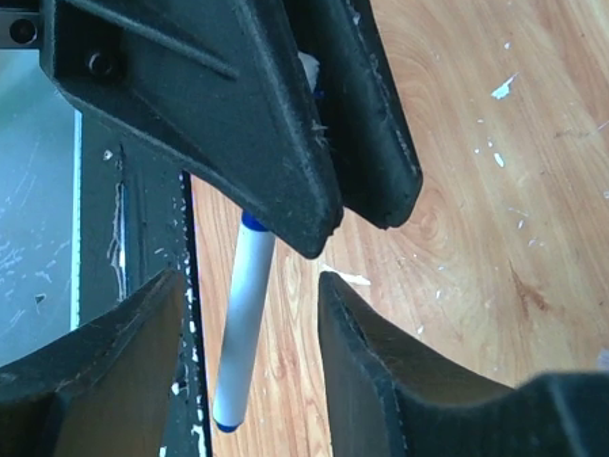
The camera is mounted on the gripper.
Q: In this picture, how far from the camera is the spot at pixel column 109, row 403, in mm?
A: 81 mm.
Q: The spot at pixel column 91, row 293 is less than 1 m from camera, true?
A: Yes.
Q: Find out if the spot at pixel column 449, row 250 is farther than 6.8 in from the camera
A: Yes.
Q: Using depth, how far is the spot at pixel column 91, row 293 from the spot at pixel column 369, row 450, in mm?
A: 394 mm.
